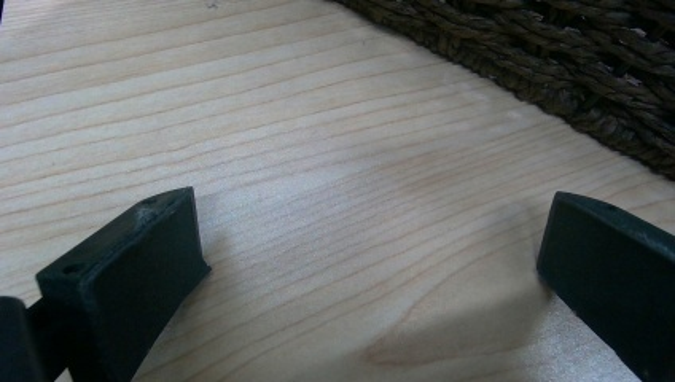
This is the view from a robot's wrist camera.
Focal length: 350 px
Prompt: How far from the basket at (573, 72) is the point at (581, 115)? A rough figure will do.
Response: Around 2 centimeters

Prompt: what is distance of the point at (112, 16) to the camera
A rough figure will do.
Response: Around 17 centimeters

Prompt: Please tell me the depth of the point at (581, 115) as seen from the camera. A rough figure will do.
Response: Around 15 centimeters

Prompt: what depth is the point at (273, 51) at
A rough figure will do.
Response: Around 16 centimeters

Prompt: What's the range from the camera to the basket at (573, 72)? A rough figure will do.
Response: Around 14 centimeters

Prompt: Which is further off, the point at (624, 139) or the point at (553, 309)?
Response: The point at (624, 139)

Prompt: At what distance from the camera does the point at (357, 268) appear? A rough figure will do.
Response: Around 12 centimeters

